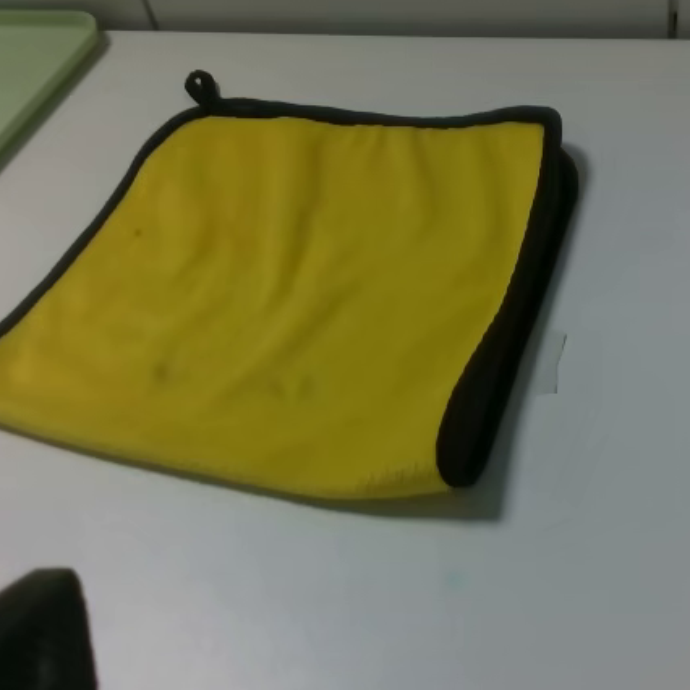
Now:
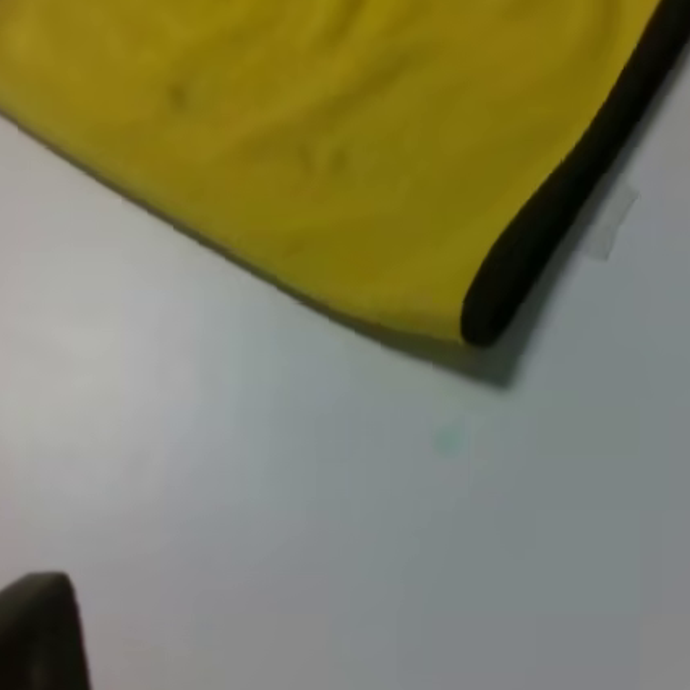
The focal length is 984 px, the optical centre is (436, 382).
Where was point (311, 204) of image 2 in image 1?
[289, 418]
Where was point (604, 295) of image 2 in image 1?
[564, 421]
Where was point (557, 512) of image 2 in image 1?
[578, 613]
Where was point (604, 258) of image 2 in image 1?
[555, 393]
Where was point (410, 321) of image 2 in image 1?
[395, 483]
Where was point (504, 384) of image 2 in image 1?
[496, 517]
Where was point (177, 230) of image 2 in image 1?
[181, 480]
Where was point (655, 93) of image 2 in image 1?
[557, 259]
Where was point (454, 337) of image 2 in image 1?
[439, 488]
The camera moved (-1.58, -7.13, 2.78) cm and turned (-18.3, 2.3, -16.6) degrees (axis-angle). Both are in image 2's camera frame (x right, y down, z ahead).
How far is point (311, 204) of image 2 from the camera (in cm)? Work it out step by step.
Same point in image 1: (289, 418)
Lens distortion: small
Corrected for the turn = (289, 418) rotated by (18.3, -2.3, 16.6) degrees = (283, 47)
Parallax in y = 47 - 204 = -157 px
Pixels from centre = 47 - 382 = -335 px
Depth = (focal length * move down - pixels from centre * move ahead) / parallax = (984 * (-7.13) - (-335) * 2.78) / (-157) = (-7015.92 - (-931.3)) / (-157) = -6084.62 / (-157) = 38.8 cm
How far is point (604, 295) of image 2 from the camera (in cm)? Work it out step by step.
Same point in image 1: (564, 421)
Lens distortion: small
Corrected for the turn = (564, 421) rotated by (18.3, -2.3, 16.6) degrees = (557, 135)
Parallax in y = 135 - 295 = -160 px
Pixels from centre = 135 - 382 = -247 px
Depth = (focal length * move down - pixels from centre * move ahead) / parallax = (984 * (-7.13) - (-247) * 2.78) / (-160) = (-7015.92 - (-686.66)) / (-160) = -6329.26 / (-160) = 39.6 cm
